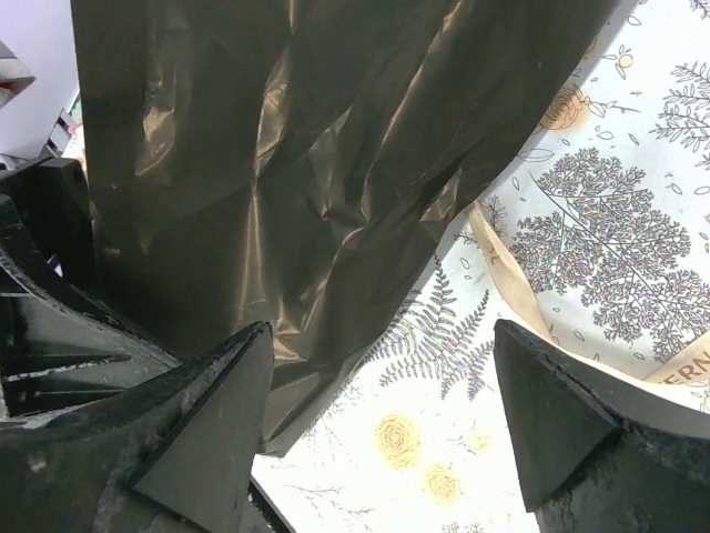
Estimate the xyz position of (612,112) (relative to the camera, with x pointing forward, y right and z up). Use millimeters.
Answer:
(270, 150, 90)

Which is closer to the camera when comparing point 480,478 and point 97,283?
point 97,283

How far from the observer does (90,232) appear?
0.258 meters

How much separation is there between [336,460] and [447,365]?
0.112 metres

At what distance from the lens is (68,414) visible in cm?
7.9

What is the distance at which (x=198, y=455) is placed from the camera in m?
0.092

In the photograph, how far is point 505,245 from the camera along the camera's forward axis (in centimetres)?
29.6

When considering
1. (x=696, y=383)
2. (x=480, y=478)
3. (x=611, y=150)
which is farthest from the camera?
(x=480, y=478)

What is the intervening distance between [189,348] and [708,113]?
1.048 ft

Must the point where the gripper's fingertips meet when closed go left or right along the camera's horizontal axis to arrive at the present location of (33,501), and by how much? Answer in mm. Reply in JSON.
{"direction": "left", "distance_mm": 45}

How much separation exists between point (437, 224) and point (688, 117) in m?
0.151

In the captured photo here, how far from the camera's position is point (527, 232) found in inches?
11.40

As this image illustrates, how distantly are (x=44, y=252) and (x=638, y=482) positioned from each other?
0.895ft

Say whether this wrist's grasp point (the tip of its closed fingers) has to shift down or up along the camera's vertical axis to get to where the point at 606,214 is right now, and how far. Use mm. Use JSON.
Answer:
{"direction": "up", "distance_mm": 50}

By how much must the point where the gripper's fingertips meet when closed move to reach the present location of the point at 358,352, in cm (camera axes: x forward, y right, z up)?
(18.2, -0.6, -3.9)

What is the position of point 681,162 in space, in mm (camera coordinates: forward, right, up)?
(251, 179, 57)

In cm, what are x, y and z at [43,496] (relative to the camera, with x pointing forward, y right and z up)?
(5.5, -3.5, -2.6)

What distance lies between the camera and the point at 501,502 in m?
0.287

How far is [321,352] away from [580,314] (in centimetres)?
15.9

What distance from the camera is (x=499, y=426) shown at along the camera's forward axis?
0.954 ft

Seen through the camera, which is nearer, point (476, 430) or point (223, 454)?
point (223, 454)

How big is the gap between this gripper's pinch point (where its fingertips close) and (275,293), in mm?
146

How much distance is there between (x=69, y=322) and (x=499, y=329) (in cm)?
18.5

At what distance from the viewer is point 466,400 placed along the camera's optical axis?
0.992 ft

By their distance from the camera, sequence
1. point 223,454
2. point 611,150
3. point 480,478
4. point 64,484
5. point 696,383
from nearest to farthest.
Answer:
1. point 64,484
2. point 223,454
3. point 696,383
4. point 611,150
5. point 480,478

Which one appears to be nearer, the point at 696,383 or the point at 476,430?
the point at 696,383

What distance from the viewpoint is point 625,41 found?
0.881 feet
